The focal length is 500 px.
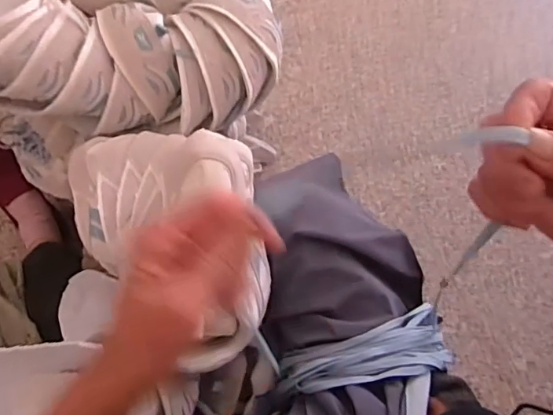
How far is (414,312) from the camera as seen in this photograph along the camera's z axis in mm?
562

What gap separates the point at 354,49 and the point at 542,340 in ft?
2.521

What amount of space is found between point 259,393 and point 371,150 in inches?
27.08

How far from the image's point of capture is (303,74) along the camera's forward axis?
1213 millimetres

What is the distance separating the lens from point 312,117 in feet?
3.835

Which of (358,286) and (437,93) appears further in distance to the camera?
(437,93)

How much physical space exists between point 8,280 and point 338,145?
0.709m

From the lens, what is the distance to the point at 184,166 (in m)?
0.521

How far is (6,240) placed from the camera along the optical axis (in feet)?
3.426

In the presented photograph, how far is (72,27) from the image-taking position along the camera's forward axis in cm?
64.5

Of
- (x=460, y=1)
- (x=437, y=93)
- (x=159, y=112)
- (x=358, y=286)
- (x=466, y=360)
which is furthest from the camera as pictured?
(x=460, y=1)

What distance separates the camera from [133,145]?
2.100ft

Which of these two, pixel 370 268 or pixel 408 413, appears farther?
pixel 370 268

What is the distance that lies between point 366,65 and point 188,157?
2.651 ft

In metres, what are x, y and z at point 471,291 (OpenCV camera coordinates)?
(0.398, 0.172, 1.021)

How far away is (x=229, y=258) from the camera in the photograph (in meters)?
0.273

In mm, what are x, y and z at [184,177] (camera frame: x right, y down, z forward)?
(-96, -31, 520)

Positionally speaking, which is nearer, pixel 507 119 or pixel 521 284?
pixel 507 119

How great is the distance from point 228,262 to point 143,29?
480mm

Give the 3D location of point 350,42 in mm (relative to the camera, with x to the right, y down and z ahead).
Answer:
(183, -405, 1233)

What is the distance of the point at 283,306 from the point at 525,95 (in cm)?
36.0

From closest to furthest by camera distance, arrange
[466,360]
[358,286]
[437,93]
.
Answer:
[358,286] < [466,360] < [437,93]

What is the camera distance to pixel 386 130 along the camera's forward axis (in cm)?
113.8
